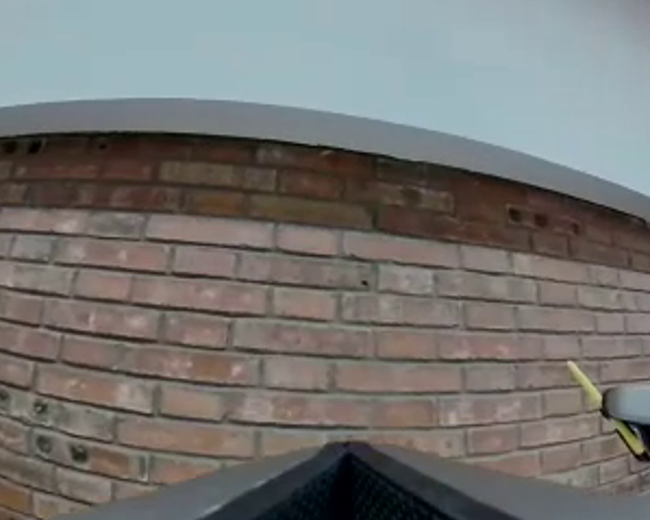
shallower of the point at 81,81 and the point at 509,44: The point at 81,81.
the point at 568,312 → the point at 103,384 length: 36 in.
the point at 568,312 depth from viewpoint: 24 in.
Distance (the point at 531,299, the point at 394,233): 13 in.
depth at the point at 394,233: 24 in.
